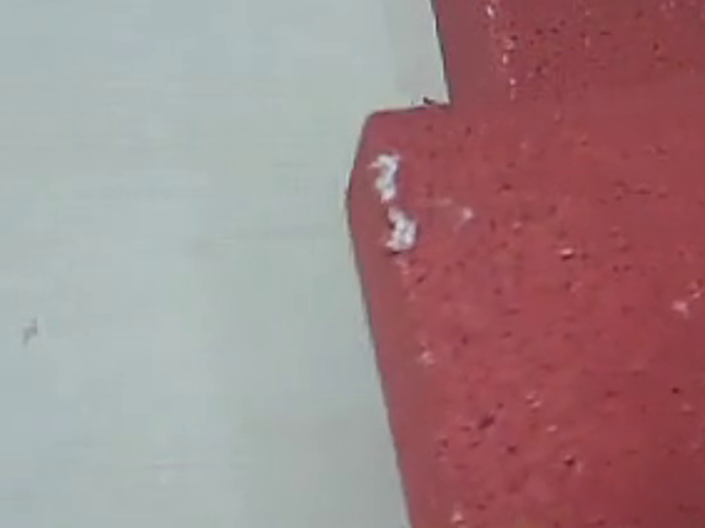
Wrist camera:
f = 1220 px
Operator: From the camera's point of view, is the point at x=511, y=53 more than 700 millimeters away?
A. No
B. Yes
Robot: A
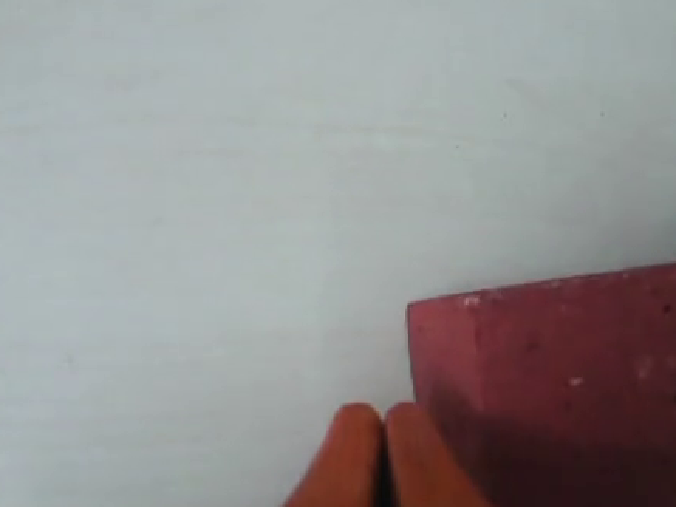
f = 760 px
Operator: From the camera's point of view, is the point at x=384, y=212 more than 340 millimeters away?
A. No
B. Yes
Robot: A
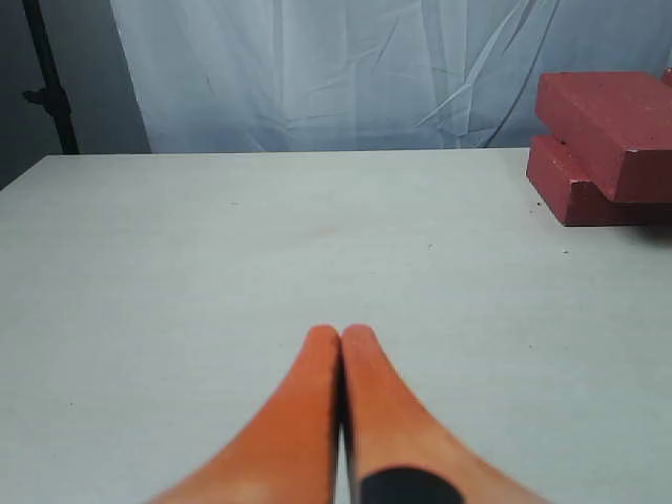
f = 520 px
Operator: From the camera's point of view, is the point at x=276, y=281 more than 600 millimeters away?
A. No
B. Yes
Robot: A
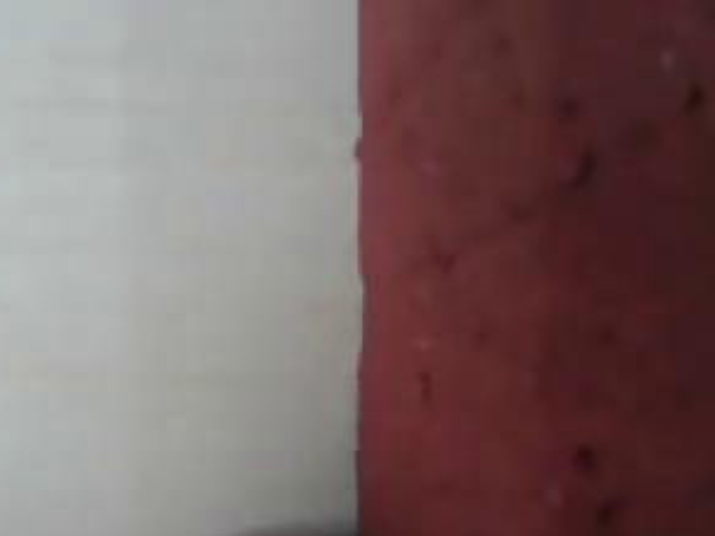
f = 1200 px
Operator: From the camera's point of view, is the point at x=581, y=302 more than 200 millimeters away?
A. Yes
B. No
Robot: B
